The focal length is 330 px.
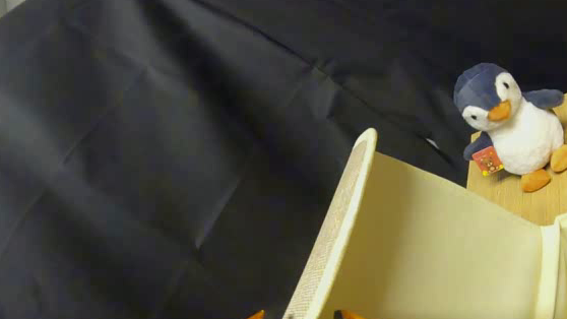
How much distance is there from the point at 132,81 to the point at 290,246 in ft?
2.004

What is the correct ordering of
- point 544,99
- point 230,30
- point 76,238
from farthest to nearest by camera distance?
point 230,30 > point 76,238 > point 544,99

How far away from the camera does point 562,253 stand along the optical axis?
20.4 cm

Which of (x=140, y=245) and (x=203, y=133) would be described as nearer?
(x=140, y=245)

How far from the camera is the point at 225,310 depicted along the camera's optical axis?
641 mm

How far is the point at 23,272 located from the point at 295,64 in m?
0.869

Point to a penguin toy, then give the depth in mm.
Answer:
(515,125), 386 mm

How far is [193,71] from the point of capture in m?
0.822

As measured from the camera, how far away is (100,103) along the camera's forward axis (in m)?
0.721

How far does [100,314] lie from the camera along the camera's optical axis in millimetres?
535

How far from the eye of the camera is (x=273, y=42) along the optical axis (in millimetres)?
853

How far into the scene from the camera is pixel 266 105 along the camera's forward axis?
33.42 inches

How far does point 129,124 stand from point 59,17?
52.8cm

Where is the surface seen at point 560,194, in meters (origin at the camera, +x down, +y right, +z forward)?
(0.054, 0.417, 0.373)

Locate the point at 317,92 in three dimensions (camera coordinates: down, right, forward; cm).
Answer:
(-19.9, 8.7, 85.0)

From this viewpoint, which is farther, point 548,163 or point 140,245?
point 140,245

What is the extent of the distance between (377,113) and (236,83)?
0.383 meters

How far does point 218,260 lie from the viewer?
0.683 metres
